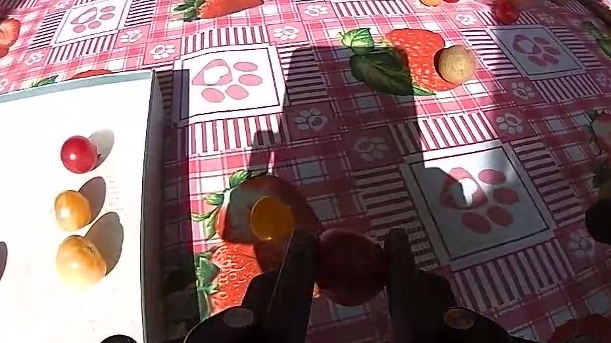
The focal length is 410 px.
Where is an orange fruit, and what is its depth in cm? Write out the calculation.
Position in the image: (272, 219)
Opposite edges: (272, 196), (272, 242)
Span in pixels = 242 − 196 = 46 px
Actual span ≈ 2.1 cm
Distance = focal length × actual span ÷ span in pixels = 410 × 2.1 ÷ 46 = 18.7 cm
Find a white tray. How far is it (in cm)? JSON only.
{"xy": [37, 319], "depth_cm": 13.8}
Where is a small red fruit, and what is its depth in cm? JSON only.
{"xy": [351, 268], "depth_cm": 10.9}
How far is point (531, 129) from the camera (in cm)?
25.1
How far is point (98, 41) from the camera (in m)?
0.281
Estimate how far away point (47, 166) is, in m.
0.195
